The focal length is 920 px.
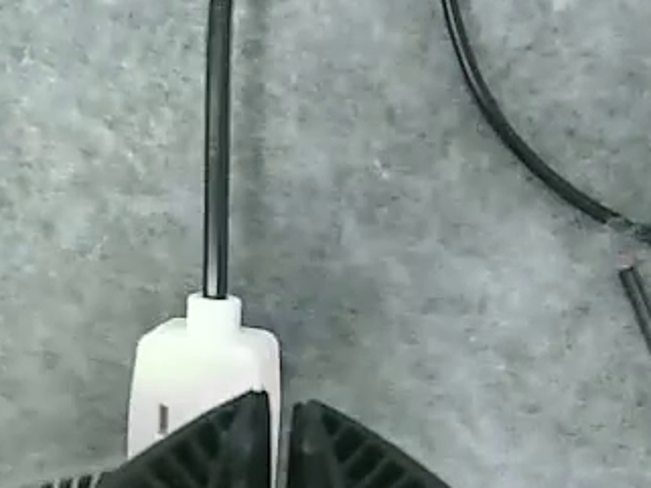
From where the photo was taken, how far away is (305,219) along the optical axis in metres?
0.217

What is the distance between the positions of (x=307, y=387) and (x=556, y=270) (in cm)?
6.6

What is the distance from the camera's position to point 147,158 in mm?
217

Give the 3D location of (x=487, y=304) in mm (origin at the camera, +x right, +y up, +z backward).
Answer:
(39, -14, -219)

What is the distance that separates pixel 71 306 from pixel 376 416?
0.079 meters

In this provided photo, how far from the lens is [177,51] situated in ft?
0.697

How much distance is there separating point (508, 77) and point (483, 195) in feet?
0.089

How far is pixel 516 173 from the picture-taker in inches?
8.42

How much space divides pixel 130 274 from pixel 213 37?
61 mm

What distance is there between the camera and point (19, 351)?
0.225m

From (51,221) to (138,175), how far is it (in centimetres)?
2.4

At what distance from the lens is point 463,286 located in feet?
0.716

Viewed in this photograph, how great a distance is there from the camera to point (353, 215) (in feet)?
0.711

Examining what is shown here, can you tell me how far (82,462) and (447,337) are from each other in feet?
0.314

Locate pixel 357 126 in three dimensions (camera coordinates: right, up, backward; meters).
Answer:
(0.008, 0.027, -0.213)

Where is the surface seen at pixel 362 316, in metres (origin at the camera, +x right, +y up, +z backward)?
(0.009, -0.018, -0.220)

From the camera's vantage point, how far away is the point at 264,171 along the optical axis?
0.708 ft

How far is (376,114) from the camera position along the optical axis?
8.38 inches
